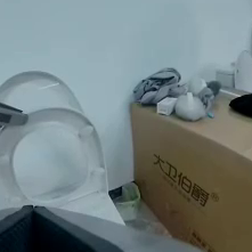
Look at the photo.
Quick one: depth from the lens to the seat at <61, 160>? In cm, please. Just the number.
67.6
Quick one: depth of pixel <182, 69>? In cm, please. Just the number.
125.4
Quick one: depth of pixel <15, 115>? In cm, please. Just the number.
31.0
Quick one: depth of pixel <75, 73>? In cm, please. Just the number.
85.2
